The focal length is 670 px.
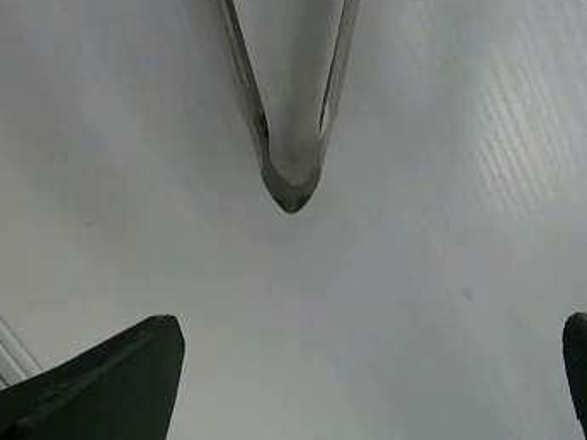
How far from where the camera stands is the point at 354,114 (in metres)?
0.226

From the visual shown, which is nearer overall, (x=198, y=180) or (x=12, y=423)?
(x=12, y=423)

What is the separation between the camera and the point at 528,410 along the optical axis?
26.4cm

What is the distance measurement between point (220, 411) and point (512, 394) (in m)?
0.122

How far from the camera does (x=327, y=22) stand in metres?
0.216

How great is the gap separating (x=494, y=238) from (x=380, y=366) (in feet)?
0.228

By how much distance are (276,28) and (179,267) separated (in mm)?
96

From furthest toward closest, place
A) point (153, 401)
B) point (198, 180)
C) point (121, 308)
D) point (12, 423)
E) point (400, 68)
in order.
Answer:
point (121, 308) > point (198, 180) > point (400, 68) > point (153, 401) > point (12, 423)

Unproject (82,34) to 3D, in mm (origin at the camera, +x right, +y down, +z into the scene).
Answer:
(-68, -60, 227)

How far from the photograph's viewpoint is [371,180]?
23.4 centimetres

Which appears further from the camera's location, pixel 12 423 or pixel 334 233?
pixel 334 233

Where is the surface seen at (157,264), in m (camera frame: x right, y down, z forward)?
(-0.051, 0.017, 0.256)

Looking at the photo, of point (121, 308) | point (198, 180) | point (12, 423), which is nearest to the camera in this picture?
point (12, 423)

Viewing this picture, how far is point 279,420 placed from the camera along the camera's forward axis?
0.278m

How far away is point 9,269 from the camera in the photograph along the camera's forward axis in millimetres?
263

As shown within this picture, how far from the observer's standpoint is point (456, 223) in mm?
236

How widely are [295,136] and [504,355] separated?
0.391 feet

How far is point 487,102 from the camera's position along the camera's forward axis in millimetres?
219

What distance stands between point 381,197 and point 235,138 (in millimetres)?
55

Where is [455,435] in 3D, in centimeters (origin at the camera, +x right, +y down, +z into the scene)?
(6.8, 9.1, 27.2)

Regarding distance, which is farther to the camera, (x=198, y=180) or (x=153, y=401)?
(x=198, y=180)

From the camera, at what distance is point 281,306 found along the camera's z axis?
25.7 centimetres

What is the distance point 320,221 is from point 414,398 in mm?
86
